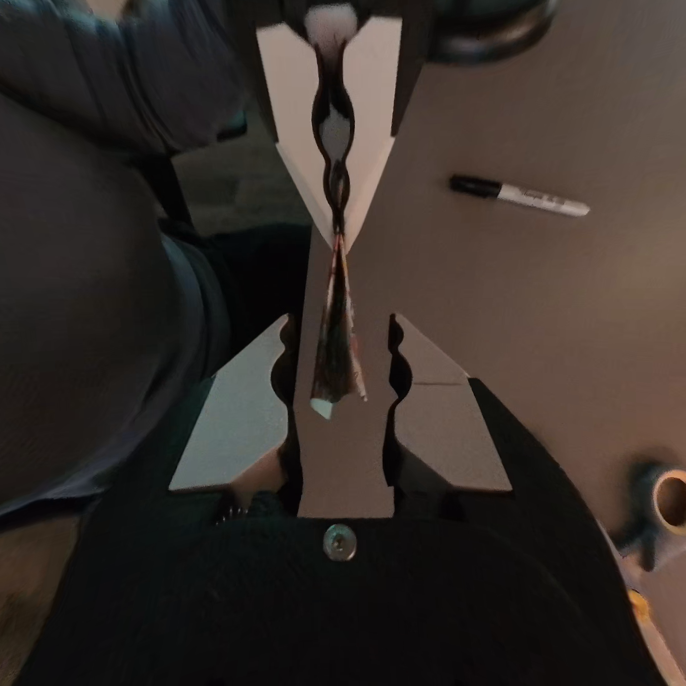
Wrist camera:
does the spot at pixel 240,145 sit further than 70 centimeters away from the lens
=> yes
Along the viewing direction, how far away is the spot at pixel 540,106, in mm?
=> 343 millimeters
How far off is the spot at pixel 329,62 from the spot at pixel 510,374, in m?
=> 0.255 meters
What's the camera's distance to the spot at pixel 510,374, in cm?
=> 25.2 centimeters
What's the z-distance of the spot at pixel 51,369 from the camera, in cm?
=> 20.0 centimeters
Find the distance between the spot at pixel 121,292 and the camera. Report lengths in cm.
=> 24.7 centimeters
